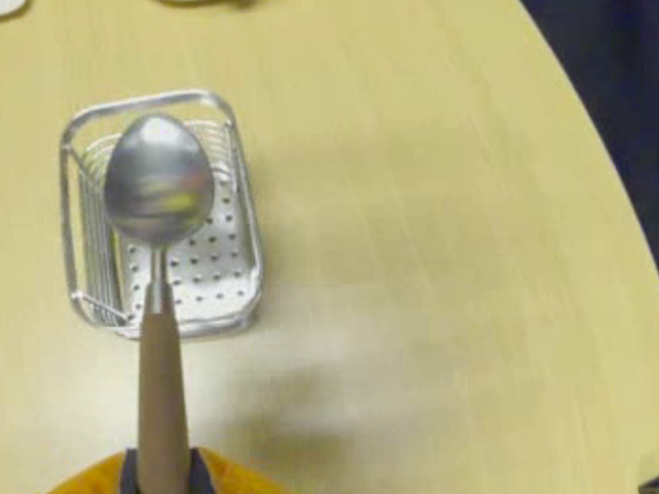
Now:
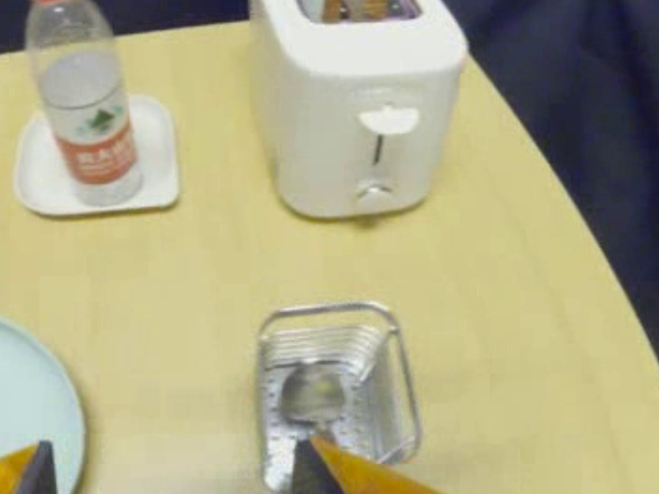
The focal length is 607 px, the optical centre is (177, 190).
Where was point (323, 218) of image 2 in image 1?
[190, 2]
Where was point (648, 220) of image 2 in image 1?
[607, 20]
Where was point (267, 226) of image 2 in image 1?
[128, 18]
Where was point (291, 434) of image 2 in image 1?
[154, 259]
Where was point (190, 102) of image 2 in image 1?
out of view
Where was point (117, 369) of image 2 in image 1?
out of view
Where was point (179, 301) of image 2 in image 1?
[30, 116]
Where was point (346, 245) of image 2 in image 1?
[219, 28]
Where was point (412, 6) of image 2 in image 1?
out of view
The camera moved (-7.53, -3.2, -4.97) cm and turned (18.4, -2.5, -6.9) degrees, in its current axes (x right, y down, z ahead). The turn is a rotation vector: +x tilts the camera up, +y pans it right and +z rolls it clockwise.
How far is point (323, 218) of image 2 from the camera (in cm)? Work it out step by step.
Match in image 1: (190, 2)
Lens distortion: too large to triangulate
Estimated depth ≈ 44.9 cm
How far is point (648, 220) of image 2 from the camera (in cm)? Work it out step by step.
Match in image 1: (607, 20)
Lens distortion: too large to triangulate
Estimated depth ≈ 66.1 cm
